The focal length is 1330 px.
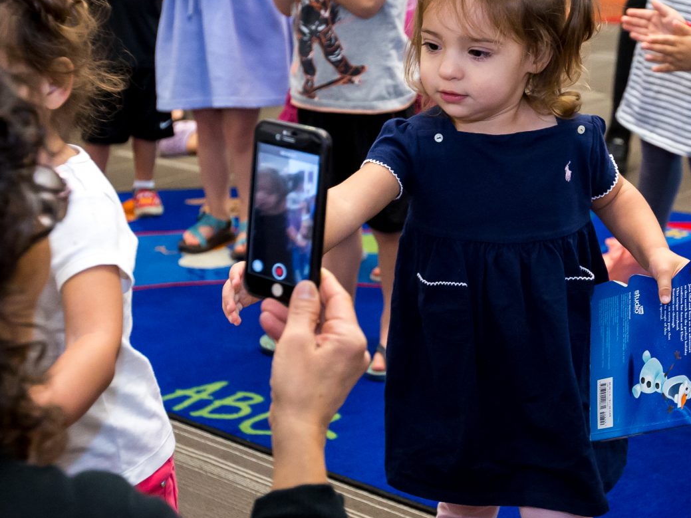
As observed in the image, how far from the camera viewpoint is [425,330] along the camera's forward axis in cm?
165

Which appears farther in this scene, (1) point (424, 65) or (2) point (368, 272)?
(2) point (368, 272)

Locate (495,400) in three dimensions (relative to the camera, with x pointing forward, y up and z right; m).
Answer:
(1.66, -0.18, 0.19)

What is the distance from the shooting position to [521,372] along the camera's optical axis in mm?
1630

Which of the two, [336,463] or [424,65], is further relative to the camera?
[336,463]

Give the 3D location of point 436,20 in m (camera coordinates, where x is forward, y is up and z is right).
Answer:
(1.63, 0.29, 0.11)

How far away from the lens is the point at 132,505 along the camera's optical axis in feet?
2.55

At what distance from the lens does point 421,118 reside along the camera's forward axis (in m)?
1.69

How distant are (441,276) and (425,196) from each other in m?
0.10

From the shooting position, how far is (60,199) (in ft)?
2.84

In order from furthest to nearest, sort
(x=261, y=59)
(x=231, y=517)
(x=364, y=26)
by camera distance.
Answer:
(x=261, y=59), (x=364, y=26), (x=231, y=517)

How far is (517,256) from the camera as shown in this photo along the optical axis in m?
1.63

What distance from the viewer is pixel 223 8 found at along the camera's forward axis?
133 inches

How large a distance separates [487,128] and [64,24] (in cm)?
53

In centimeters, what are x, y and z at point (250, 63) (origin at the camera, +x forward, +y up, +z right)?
(340, 50, -24)

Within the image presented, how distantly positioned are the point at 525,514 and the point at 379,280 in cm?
169

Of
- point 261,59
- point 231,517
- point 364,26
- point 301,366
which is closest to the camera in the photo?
point 301,366

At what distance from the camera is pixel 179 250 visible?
374cm

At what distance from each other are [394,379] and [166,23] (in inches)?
78.7

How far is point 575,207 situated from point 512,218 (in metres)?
0.09

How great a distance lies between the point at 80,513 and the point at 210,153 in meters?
2.88

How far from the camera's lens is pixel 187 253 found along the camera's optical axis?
3.70 m

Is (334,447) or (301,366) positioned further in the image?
(334,447)
